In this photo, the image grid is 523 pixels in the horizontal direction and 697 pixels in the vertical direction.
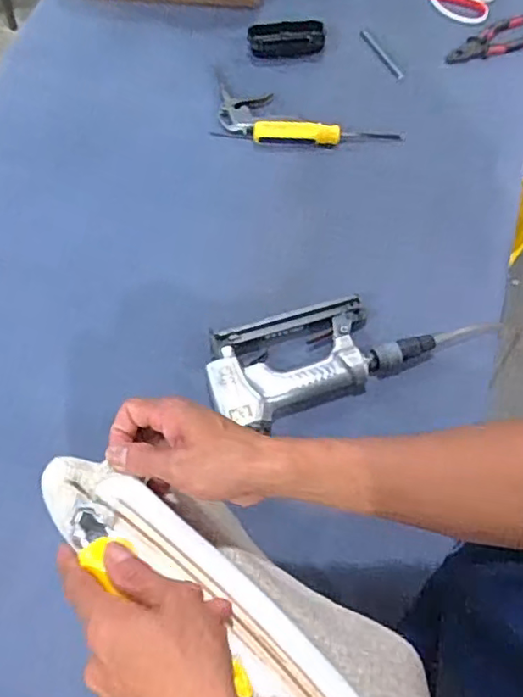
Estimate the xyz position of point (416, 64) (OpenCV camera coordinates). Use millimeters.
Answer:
(220, -404, 815)

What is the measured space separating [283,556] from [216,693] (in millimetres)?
300

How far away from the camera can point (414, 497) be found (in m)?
0.408

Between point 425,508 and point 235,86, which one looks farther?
point 235,86

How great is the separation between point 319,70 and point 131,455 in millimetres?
636

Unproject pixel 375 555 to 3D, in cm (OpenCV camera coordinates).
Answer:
(11.1, 20.2, 60.1)

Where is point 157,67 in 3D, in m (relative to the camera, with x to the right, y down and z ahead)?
(-0.150, -0.404, 0.816)

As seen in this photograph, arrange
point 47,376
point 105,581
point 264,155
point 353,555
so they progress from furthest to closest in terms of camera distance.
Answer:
1. point 264,155
2. point 47,376
3. point 353,555
4. point 105,581

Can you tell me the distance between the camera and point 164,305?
71.2cm

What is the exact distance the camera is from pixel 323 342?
2.227 feet

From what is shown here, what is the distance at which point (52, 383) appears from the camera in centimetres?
68.2

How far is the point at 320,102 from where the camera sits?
2.579 feet

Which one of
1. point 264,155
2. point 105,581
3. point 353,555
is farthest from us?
point 264,155

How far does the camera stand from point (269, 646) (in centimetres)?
40.2

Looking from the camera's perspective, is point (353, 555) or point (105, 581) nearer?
point (105, 581)

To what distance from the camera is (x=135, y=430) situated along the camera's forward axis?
1.482 ft

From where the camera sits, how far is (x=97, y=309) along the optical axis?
0.712 meters

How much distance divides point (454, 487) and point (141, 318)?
42.4cm

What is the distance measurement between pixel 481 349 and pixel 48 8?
0.817m

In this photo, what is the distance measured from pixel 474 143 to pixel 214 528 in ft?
2.097

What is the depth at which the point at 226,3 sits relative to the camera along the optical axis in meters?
0.867

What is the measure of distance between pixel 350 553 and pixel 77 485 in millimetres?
296
